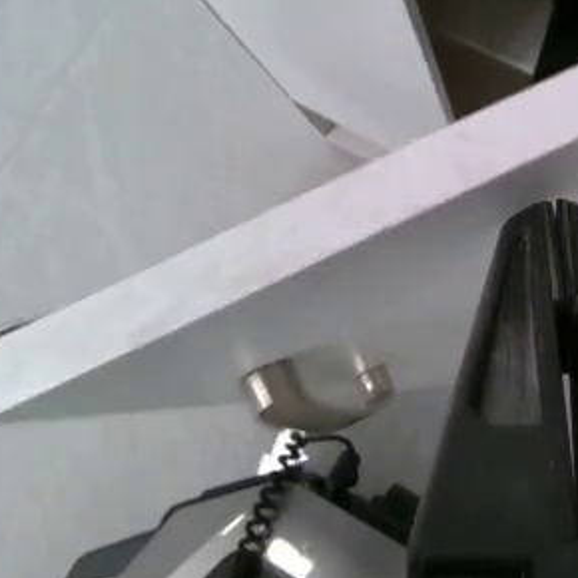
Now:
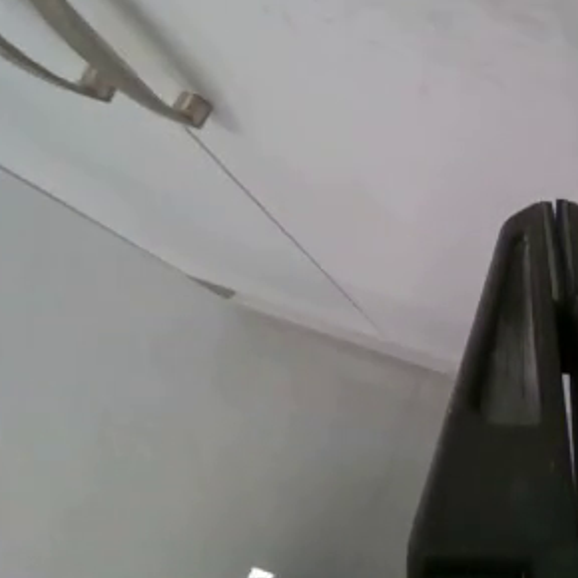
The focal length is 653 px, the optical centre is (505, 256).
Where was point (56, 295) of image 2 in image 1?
[173, 100]
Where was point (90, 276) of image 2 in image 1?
[204, 86]
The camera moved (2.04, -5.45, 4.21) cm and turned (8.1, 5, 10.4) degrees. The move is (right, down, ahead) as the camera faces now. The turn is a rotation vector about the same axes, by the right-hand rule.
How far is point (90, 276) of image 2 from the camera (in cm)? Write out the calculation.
Match in image 1: (204, 86)
Lens distortion: small
Corrected for the turn = (204, 86) rotated by (-8.1, -5, -10.4) degrees = (121, 239)
Disparity in y = 239 - 276 = -37 px
Pixels from centre = 239 - 256 = -17 px
Depth = (focal length × move down - pixels from centre × move ahead) / disparity = (653 × (-5.45) - (-17) × 4.21) / (-37) = (-3558.85 - (-71.57)) / (-37) = -3487.28 / (-37) = 94.3 cm
